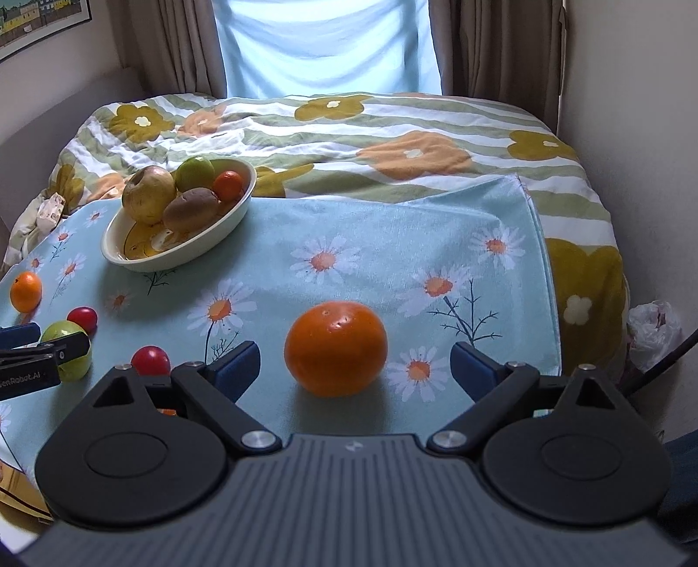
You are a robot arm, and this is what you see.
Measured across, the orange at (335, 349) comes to five centimetres.
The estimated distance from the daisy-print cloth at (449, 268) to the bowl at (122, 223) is thirty-eight centimetres.
